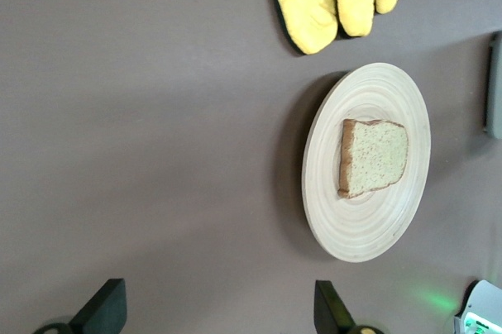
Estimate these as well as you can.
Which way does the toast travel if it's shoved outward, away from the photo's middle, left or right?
right
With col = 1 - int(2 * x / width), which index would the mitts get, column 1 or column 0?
column 0
